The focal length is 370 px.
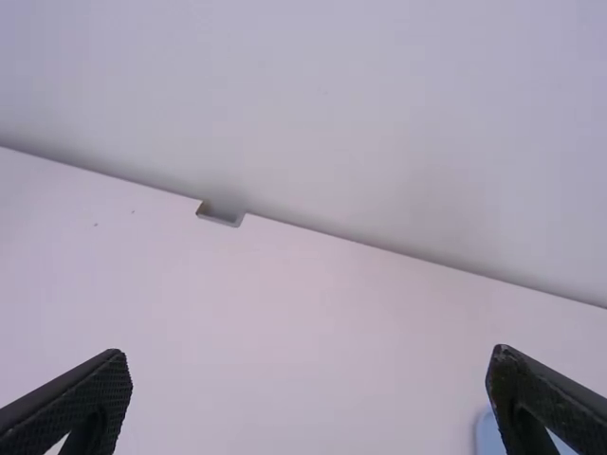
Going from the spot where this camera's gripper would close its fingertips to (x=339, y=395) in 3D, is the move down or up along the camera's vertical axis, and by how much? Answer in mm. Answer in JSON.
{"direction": "down", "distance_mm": 135}

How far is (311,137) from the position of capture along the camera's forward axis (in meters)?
0.45

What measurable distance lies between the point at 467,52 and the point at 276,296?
12.81 inches

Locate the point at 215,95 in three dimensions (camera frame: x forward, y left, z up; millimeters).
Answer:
(438, 105, 161)

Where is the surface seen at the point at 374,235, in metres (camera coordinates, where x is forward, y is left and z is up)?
(0.538, -0.100, -0.005)

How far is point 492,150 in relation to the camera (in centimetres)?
40.3

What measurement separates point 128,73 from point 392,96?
0.31 meters

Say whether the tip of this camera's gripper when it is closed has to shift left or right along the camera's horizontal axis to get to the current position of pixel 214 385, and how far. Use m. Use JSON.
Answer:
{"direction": "left", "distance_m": 0.091}

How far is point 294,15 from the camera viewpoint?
354 millimetres

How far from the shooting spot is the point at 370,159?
1.475ft

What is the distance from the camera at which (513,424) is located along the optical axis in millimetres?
83

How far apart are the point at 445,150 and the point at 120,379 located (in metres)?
0.40

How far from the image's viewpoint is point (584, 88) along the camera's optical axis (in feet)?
1.11

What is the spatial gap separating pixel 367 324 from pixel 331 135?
8.99 inches

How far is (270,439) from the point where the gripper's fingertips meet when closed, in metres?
0.30

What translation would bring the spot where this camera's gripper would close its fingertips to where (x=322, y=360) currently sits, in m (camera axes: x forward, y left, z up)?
(0.311, -0.019, -0.106)

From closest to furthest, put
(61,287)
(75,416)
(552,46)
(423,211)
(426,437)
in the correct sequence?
(75,416), (552,46), (426,437), (61,287), (423,211)

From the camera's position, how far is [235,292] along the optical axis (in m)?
0.45

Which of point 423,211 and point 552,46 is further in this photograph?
point 423,211

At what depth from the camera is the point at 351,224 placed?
53.3 cm

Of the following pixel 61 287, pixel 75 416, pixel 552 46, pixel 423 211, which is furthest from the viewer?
pixel 423 211

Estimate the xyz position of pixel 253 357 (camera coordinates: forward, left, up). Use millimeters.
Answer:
(398, 55, -135)

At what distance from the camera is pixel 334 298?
0.46 m

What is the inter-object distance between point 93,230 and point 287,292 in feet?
0.87

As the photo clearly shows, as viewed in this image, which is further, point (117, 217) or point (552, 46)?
point (117, 217)

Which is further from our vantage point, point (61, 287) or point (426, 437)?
point (61, 287)

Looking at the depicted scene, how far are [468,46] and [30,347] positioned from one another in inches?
20.29
